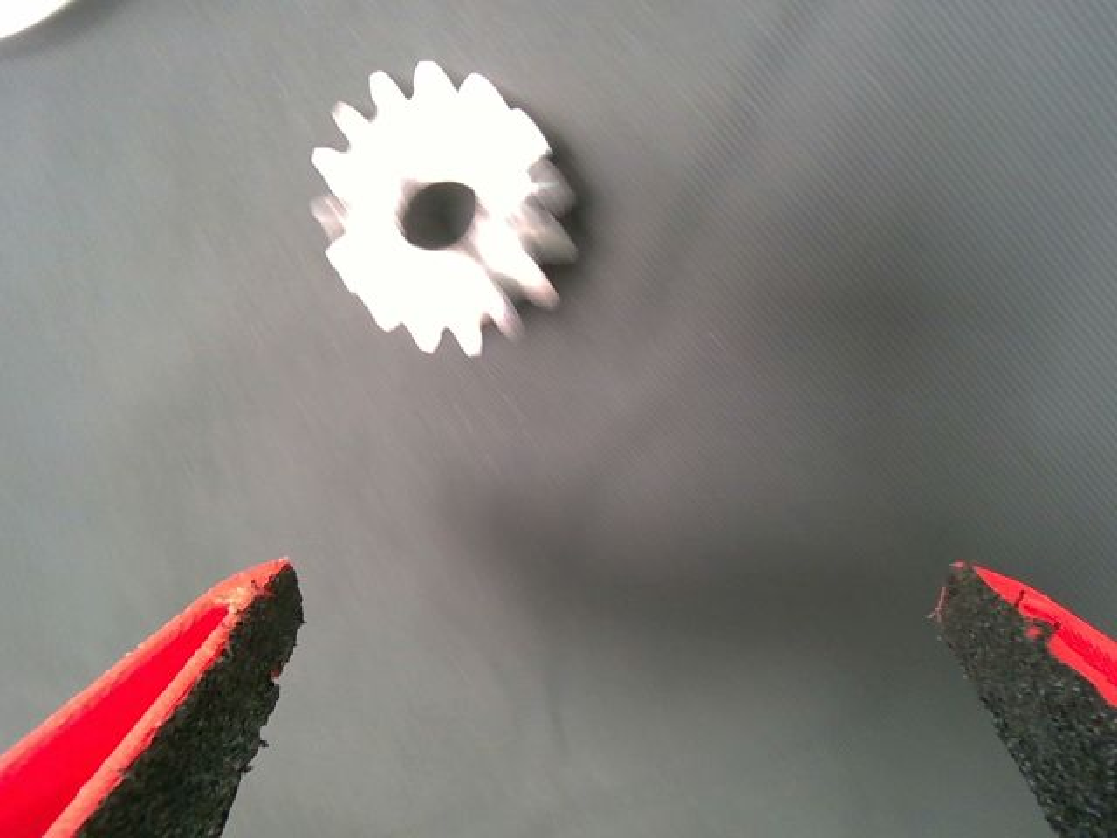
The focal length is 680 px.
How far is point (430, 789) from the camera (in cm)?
18.1
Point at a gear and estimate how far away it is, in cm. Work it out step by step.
Position in the image: (444, 144)
Edges: (342, 277), (540, 133)
Apparent size = √((540 − 342)² + (277 − 133)²) = 245 px
Real size ≈ 4.2 cm
Distance from the camera = focal length × real size / apparent size = 680 × 4.2 / 245 = 11.7 cm
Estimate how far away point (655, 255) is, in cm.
12.8
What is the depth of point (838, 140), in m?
0.12
